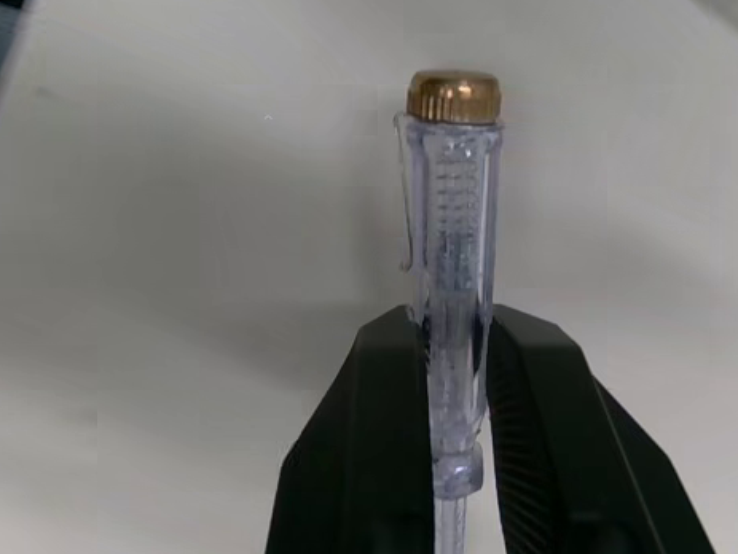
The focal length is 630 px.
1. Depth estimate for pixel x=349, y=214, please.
About 0.102 metres
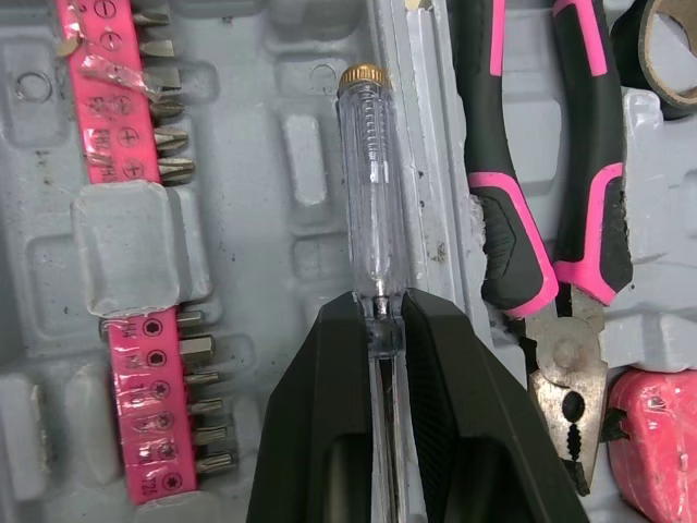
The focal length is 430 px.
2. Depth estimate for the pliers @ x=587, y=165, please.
About 0.128 metres
